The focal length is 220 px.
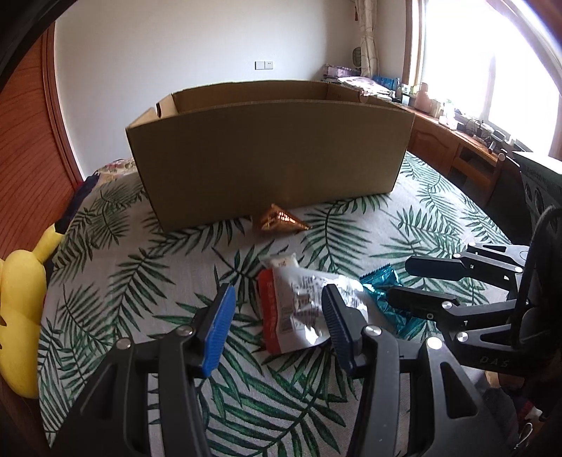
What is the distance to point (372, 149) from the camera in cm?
21.1

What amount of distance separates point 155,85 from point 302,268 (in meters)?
1.98

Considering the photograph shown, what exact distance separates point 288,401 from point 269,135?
0.20 m

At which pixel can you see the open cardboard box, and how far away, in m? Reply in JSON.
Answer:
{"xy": [267, 155], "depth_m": 0.185}

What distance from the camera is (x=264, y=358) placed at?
0.13 metres

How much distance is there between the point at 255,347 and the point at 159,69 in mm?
2016

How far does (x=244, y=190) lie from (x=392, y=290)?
15.8cm

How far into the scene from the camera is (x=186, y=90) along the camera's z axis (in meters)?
0.28

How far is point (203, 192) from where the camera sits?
7.59 inches

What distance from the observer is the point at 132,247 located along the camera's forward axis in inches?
7.73

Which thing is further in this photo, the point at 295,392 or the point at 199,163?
the point at 199,163

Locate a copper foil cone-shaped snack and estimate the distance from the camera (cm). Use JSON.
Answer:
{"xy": [281, 221], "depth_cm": 19.4}

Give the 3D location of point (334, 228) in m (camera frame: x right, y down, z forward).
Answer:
(0.059, -0.005, 0.222)

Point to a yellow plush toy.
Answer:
[21, 316]

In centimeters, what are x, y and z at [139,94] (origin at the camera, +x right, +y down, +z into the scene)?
(-117.9, -117.1, 124.3)

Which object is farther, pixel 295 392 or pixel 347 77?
pixel 347 77

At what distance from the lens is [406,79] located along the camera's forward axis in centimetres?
123.5

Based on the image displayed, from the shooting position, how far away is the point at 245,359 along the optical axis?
0.13m

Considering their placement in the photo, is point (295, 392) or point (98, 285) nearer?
point (295, 392)

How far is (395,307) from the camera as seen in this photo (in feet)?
0.44
